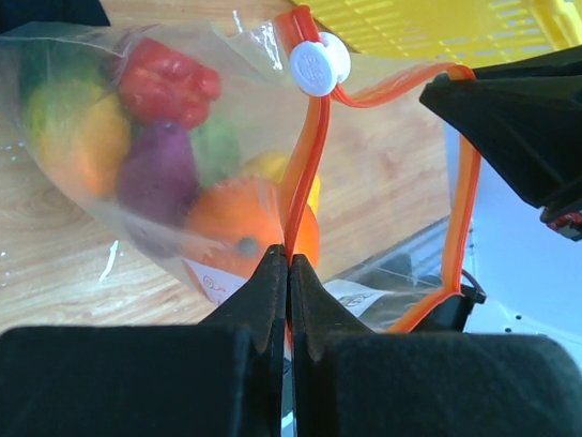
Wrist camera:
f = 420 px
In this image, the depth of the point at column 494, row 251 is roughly seventy-four centimetres.
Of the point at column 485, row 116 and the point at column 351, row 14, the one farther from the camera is the point at column 351, row 14.
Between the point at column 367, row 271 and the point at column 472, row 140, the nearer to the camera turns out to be the point at column 472, row 140.
